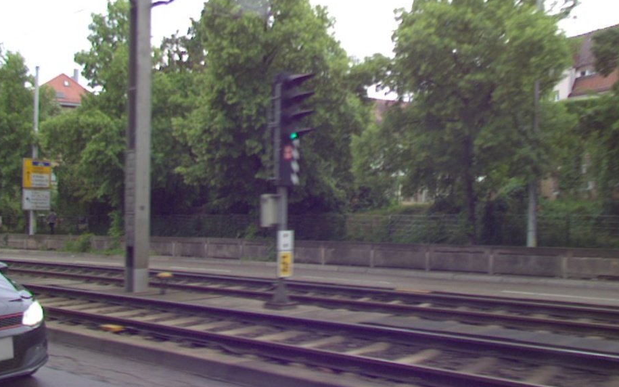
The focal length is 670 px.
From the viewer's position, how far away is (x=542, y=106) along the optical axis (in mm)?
20422

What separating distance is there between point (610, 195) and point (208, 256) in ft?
50.5

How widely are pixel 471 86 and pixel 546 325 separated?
39.0 feet

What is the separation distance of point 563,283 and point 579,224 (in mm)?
8635

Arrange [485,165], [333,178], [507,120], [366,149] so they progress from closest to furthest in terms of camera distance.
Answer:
[507,120] < [485,165] < [366,149] < [333,178]

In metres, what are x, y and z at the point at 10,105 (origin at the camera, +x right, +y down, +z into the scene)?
(-18.27, -5.23, 41.32)

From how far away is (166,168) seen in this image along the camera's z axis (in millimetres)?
36288

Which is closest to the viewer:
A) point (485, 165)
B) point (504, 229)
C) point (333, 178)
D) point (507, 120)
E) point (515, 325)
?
point (515, 325)

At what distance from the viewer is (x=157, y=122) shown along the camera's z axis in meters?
35.3

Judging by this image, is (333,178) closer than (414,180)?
No

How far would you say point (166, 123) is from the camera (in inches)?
1415

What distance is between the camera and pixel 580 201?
93.6ft

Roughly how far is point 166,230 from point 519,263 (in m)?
27.2

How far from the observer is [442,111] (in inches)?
800

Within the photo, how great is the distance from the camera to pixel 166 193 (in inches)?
1416

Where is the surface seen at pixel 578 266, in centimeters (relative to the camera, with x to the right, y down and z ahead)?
(704, 187, 1765)

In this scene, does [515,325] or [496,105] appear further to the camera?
[496,105]

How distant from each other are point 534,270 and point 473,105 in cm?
505

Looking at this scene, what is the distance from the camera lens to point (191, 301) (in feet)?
37.8

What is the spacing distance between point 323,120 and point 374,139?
3.82 meters

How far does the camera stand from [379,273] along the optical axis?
69.2 ft

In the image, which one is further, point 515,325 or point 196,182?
point 196,182

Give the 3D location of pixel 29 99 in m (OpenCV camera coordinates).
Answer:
(-17.04, -5.55, 41.16)
